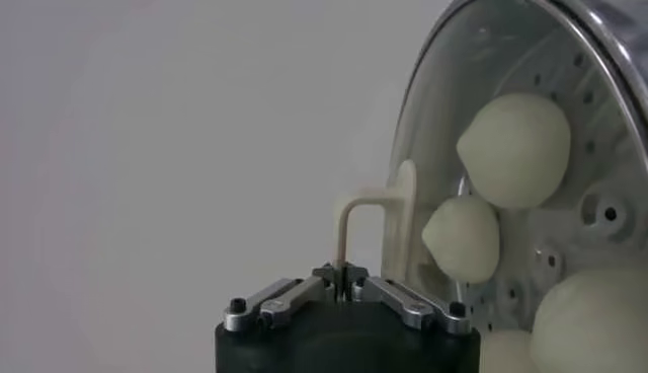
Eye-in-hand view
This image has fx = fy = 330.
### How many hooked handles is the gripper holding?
Just one.

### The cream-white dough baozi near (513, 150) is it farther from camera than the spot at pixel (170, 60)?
no

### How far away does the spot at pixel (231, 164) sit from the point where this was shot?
around 51 centimetres

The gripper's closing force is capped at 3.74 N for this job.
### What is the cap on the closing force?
3.74 N

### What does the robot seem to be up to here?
It seems to be gripping a handle to move the lid of a steamer.

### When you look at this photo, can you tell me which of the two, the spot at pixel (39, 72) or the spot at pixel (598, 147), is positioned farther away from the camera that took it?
the spot at pixel (39, 72)

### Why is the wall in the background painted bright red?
It isn't red; the background is a plain grey.

